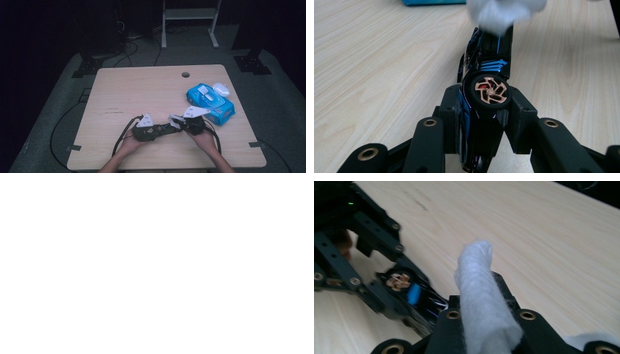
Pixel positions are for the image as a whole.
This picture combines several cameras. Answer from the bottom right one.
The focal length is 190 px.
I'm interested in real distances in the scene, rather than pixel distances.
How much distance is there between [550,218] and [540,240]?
77mm

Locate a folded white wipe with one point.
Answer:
(481, 292)

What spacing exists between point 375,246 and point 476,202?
255 mm

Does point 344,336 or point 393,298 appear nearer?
point 393,298

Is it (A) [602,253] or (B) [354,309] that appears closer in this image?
(B) [354,309]

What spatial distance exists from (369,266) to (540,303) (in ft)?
0.720

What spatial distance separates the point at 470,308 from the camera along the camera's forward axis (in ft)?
0.244

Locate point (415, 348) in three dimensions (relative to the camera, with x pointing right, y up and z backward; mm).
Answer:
(-17, -26, -59)

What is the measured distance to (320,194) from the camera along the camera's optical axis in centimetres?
13.2

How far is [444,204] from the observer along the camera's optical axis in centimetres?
36.2

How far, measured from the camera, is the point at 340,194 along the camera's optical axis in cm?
14.8

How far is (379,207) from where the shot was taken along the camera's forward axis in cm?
16.6

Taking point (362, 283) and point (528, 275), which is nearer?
point (362, 283)

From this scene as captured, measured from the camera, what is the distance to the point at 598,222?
1.160 feet

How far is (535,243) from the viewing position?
297 mm

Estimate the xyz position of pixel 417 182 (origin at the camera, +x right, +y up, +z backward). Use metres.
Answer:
(-0.113, 0.195, -0.423)

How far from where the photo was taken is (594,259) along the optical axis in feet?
0.913

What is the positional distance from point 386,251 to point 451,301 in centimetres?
11.0
